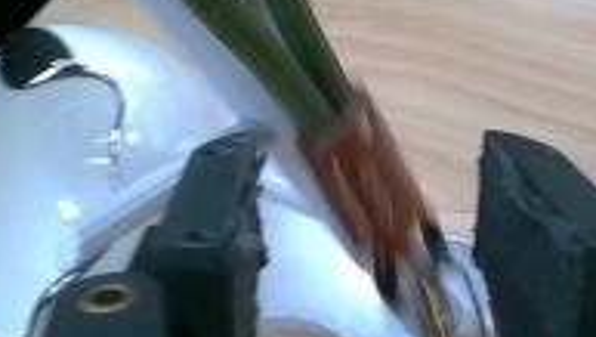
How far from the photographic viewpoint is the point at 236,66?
0.108 meters

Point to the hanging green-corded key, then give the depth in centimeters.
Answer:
(390,230), 13.7 centimeters

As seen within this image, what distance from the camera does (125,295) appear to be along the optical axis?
0.233 ft

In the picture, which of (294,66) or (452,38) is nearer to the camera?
(294,66)

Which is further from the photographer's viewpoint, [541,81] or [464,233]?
[541,81]

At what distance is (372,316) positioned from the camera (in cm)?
24.4

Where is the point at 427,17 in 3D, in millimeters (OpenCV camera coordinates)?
(65, -76, 334)

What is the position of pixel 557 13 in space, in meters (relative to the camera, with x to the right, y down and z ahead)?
(0.118, -0.070, 0.299)

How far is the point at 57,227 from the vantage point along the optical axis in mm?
321

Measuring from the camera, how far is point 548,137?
0.267 m

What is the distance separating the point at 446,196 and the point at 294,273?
6.9 centimetres

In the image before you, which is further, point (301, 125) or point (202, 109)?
point (202, 109)

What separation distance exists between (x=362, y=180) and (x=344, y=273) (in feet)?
0.451

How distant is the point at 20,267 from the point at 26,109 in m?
0.070

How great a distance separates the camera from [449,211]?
0.268m

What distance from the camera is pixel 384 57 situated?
33.3cm

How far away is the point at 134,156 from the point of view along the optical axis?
220 mm
